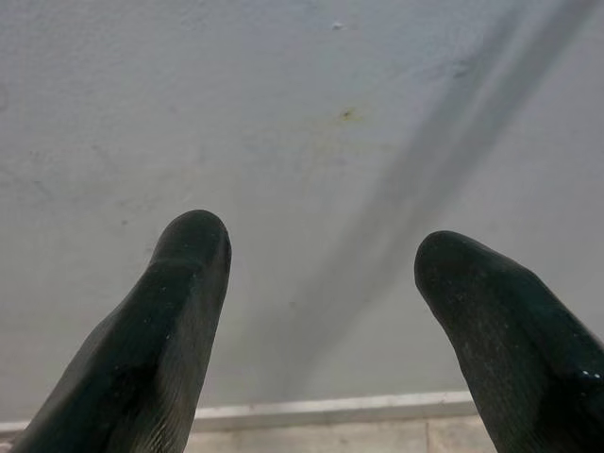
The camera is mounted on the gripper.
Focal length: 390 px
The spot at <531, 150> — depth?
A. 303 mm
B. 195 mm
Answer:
A
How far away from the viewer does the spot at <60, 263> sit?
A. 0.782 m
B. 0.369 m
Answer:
B
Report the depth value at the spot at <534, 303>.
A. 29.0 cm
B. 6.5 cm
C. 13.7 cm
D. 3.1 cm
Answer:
B
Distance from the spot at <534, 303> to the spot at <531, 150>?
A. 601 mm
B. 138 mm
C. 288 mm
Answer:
C
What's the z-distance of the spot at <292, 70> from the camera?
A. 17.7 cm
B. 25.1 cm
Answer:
B
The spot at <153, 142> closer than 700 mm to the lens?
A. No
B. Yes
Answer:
B
